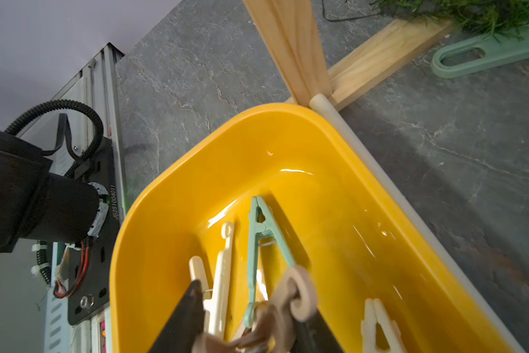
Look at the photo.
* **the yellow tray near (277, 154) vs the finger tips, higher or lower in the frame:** Higher.
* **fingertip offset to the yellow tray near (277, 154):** Right by 2 centimeters; up by 0 centimeters; forward by 11 centimeters.
